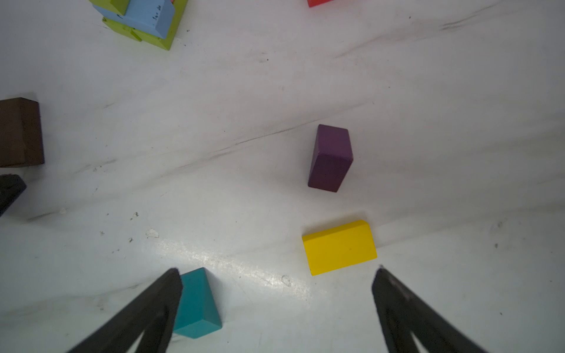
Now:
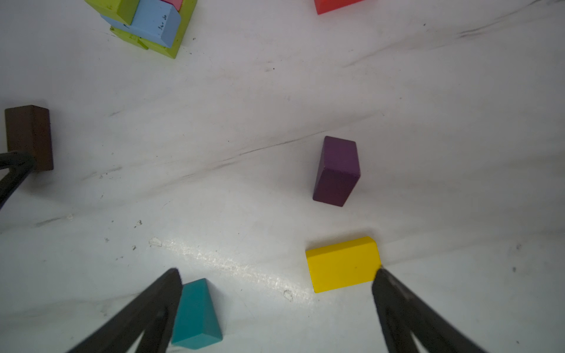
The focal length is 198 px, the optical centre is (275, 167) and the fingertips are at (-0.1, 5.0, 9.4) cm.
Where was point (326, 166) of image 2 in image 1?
[320, 152]
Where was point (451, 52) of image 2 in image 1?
[434, 43]
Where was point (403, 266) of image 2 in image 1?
[395, 247]
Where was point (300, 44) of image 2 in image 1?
[292, 37]
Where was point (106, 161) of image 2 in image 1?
[99, 154]
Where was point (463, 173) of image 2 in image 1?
[447, 157]
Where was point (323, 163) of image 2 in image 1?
[318, 150]
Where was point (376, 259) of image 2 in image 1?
[369, 240]
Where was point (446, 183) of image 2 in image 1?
[432, 166]
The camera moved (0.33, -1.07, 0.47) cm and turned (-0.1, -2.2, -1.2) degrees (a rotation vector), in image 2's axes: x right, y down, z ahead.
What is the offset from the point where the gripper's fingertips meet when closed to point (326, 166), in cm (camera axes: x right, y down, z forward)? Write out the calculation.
In image 1: (320, 152)
Lens distortion: small
Corrected for the turn = (320, 152) rotated by (0.1, 2.2, 1.2) degrees = (328, 153)
Shift in y = 153 − 166 = -13 px
Pixels from centre = 153 − 167 = -14 px
Depth = (focal length × move down − pixels from centre × move ahead) ÷ shift = (198 × (-1.07) − (-14) × 0.47) ÷ (-13) = (-211.86 − (-6.58)) ÷ (-13) = -205.28 ÷ (-13) = 15.8 cm
Right of the camera = (x − centre x) × depth ÷ focal length = (326 − 275) × 15.8 ÷ 198 = 4.1 cm
Down from the camera = (y − centre y) × depth ÷ focal length = (166 − 167) × 15.8 ÷ 198 = -0.1 cm
Offset = (right, down, depth) − fingertips = (4.1, -0.1, 15.8) − (-0.1, 5.0, 9.4) = (4.2, -5.1, 6.4) cm
Between the fingers? no
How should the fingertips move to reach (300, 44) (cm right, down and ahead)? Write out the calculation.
In image 1: (292, 37)
Lens distortion: small
Corrected for the turn = (292, 37) rotated by (0.1, 2.2, 1.2) degrees = (302, 36)
Shift in y = 36 − 44 = -8 px, too small to triangulate
Depth ≈ 18.8 cm
Right of the camera ≈ 2.3 cm
Down from the camera ≈ -10.9 cm
Offset = (right, down, depth) − fingertips = (2.3, -10.9, 18.8) − (-0.1, 5.0, 9.4) = (2.4, -15.9, 9.4) cm
Between the fingers? no
